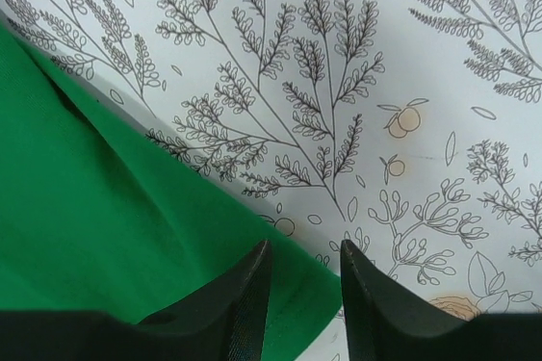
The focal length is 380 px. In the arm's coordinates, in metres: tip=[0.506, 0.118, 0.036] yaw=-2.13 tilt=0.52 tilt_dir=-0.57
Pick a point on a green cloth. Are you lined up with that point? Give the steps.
Green cloth: at (112, 227)
Going straight down, the gripper lands at: (305, 226)
Error right in the image ≈ -0.080 m
Error up in the image ≈ 0.005 m
Image right, in the arm's axes = (cos(yaw), sin(yaw)) = (cos(-2.13), sin(-2.13)) = (-0.531, -0.848)
Image up, in the arm's axes = (-sin(yaw), cos(yaw)) = (0.848, -0.531)
Move = error right · image right + error up · image up = -0.080 · (-0.531, -0.848) + 0.005 · (0.848, -0.531) = (0.047, 0.065) m
Target = tip + move = (0.506, 0.118) + (0.047, 0.065) = (0.553, 0.183) m
Length of the move = √(0.047² + 0.065²) = 0.080 m
Lined up (within 0.02 m)? 0.080 ≥ 0.02, so no
